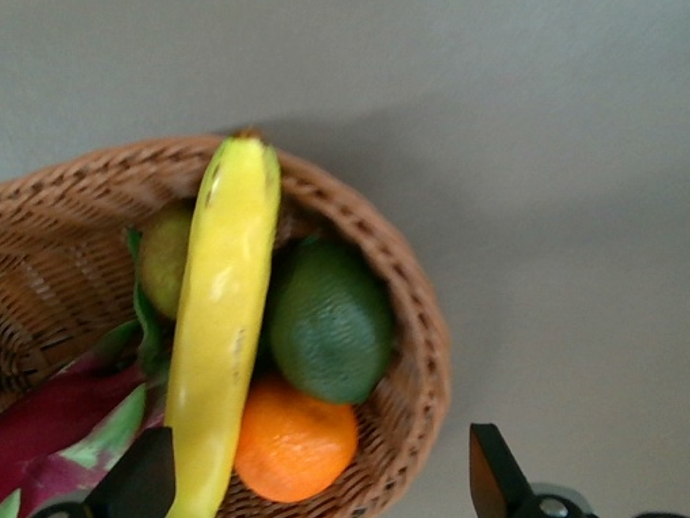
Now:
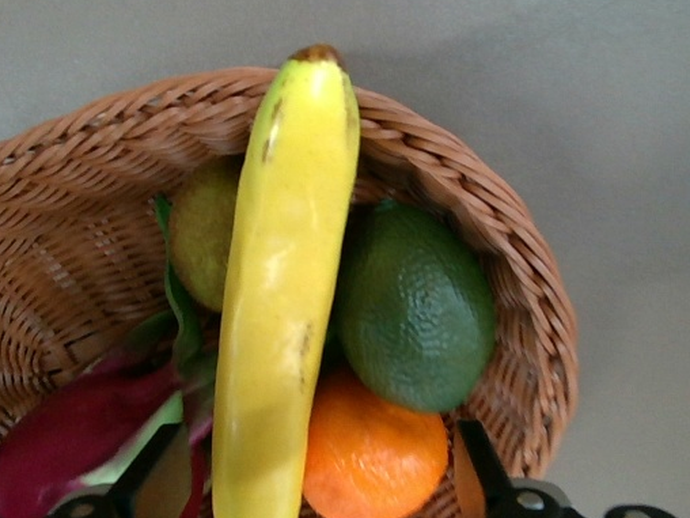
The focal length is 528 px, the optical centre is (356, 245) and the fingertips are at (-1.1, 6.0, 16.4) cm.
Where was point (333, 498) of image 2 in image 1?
[259, 471]
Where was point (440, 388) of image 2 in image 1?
[343, 382]
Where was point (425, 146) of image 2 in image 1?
[335, 198]
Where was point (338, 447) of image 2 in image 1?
[265, 430]
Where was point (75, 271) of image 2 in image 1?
[55, 285]
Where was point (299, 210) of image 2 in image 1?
[233, 243]
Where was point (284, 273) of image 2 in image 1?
[222, 290]
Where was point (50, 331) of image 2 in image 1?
[30, 336]
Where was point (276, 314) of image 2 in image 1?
[216, 320]
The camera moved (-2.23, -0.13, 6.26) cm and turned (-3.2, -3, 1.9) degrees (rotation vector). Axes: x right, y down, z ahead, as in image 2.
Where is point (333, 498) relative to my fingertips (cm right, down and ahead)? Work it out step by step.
Match in image 1: (259, 471)
Lens distortion: small
Without the rotation = (259, 471) rotated by (3.2, 3, -1.9) degrees = (296, 438)
Disparity in y = 438 - 498 = -60 px
Pixels from centre = 438 - 245 = 193 px
Depth = (focal length * move down - pixels from centre * move ahead) / disparity = (528 * (-0.13) - 193 * 6.26) / (-60) = (-68.64 - 1208.18) / (-60) = -1276.82 / (-60) = 21.3 cm
Right of the camera = (x - centre x) * depth / focal length = (333 - 356) * 21.3 / 528 = -0.9 cm
Down from the camera = (y - centre y) * depth / focal length = (498 - 245) * 21.3 / 528 = 10.2 cm
From the fingertips = (right, down, depth) - fingertips = (-0.9, 10.2, 21.3) - (-1.1, 6.0, 16.4) = (0.2, 4.2, 4.9) cm
Is that point where the fingertips would close? no
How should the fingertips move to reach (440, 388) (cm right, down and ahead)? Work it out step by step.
Match in image 1: (343, 382)
Lens distortion: small
Without the rotation = (343, 382) rotated by (3.2, 3, -1.9) degrees = (375, 351)
Disparity in x = 375 - 440 = -65 px
Pixels from centre = 375 - 356 = 19 px
Depth = (focal length * move right - pixels from centre * move ahead) / disparity = (528 * (-2.23) - 19 * 6.26) / (-65) = (-1177.44 - 118.94) / (-65) = -1296.38 / (-65) = 19.9 cm
Right of the camera = (x - centre x) * depth / focal length = (440 - 356) * 19.9 / 528 = 3.2 cm
Down from the camera = (y - centre y) * depth / focal length = (388 - 245) * 19.9 / 528 = 5.4 cm
From the fingertips = (right, down, depth) - fingertips = (3.2, 5.4, 19.9) - (-1.1, 6.0, 16.4) = (4.3, -0.6, 3.5) cm
Is that point where the fingertips would close? no
